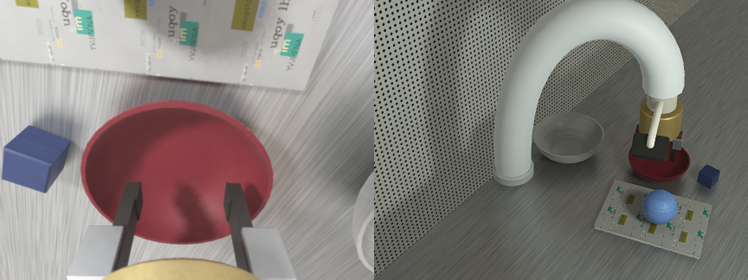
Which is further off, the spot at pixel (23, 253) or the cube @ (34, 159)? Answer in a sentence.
The spot at pixel (23, 253) is farther.
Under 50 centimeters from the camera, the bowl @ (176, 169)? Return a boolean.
True
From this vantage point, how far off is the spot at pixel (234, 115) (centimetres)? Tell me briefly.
Maybe 17.6 centimeters.
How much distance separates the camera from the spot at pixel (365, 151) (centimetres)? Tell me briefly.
About 19.0 centimeters.
